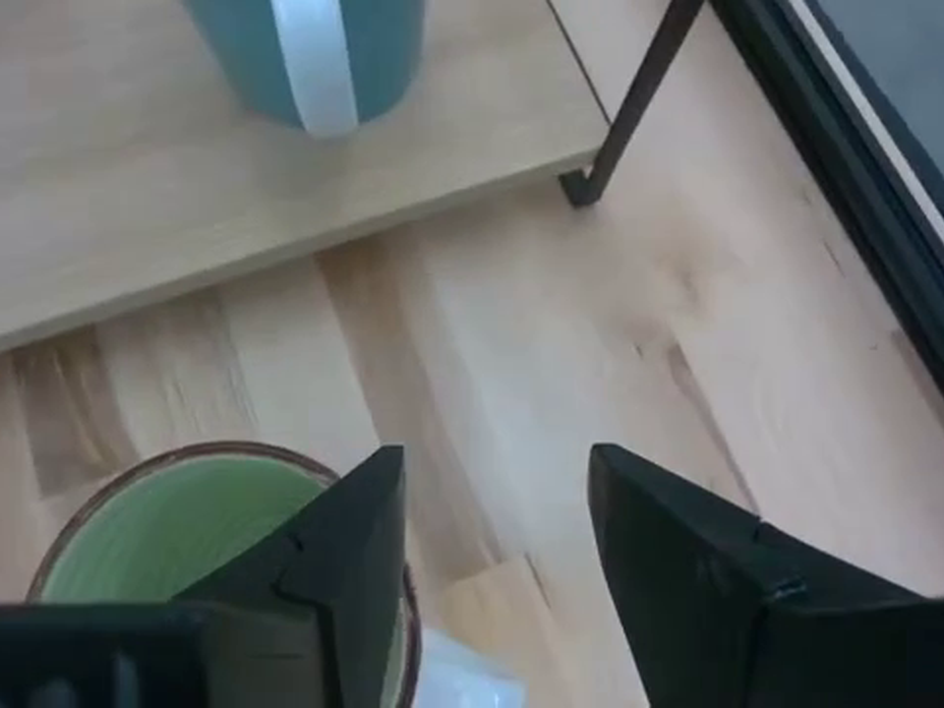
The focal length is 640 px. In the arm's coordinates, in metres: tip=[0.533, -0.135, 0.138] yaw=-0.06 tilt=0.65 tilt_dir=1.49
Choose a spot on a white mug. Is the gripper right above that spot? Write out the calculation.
White mug: pixel (307, 42)
Going straight down, the gripper lands at: (455, 513)
Gap right in the image ≈ -0.041 m
Gap up in the image ≈ 0.097 m
Image right, in the arm's axes = (cos(yaw), sin(yaw)) = (cos(-0.06), sin(-0.06)) = (0.998, -0.060)
Image up, in the arm's axes = (-sin(yaw), cos(yaw)) = (0.060, 0.998)
Move = gap right * image right + gap up * image up = -0.041 * (0.998, -0.060) + 0.097 * (0.060, 0.998) = (-0.035, 0.099) m
Goal = tip + move = (0.533, -0.135) + (-0.035, 0.099) = (0.498, -0.036) m
Length of the move = sqrt((-0.035)^2 + 0.099^2) = 0.105 m
Lined up (within 0.02 m)? 0.105 >= 0.02, so no
